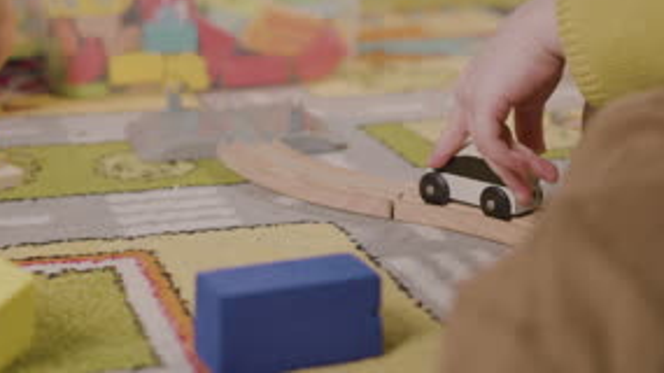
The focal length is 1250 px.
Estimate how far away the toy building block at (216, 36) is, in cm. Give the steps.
Edges: (196, 20), (236, 45)
Actual size ≈ 4.2 cm
Size in pixels = √((236 − 196)² + (45 − 20)²) = 47 px
Depth = focal length × actual size ÷ size in pixels = 1250 × 4.2 ÷ 47 = 111.7 cm
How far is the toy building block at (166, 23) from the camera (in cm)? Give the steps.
Edges: (142, 28), (196, 28)
Actual size ≈ 4.8 cm
Size in pixels = 196 − 142 = 54 px
Depth = focal length × actual size ÷ size in pixels = 1250 × 4.8 ÷ 54 = 111.1 cm
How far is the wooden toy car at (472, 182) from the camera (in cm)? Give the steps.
Edges: (421, 175), (541, 201)
Actual size ≈ 7.0 cm
Size in pixels = √((541 − 421)² + (201 − 175)²) = 123 px
Depth = focal length × actual size ÷ size in pixels = 1250 × 7.0 ÷ 123 = 71.1 cm
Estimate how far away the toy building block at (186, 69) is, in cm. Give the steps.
Edges: (163, 72), (208, 72)
Actual size ≈ 4.0 cm
Size in pixels = 208 − 163 = 45 px
Depth = focal length × actual size ÷ size in pixels = 1250 × 4.0 ÷ 45 = 111.1 cm
